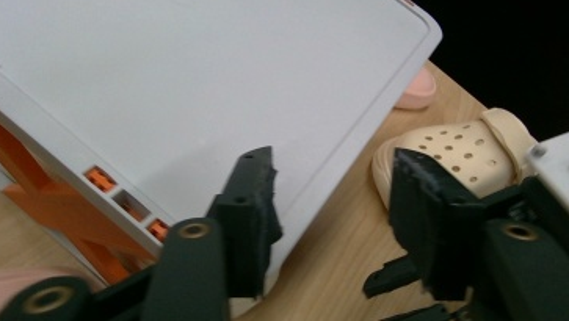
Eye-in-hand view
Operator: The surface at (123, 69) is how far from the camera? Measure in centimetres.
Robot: approximately 14 cm
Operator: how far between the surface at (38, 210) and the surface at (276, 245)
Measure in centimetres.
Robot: approximately 17 cm
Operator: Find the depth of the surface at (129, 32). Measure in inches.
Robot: approximately 6 in
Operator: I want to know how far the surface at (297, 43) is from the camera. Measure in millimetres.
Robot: approximately 184 mm
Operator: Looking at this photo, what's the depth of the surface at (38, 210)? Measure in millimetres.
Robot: approximately 199 mm
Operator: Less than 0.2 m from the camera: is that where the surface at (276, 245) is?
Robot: yes
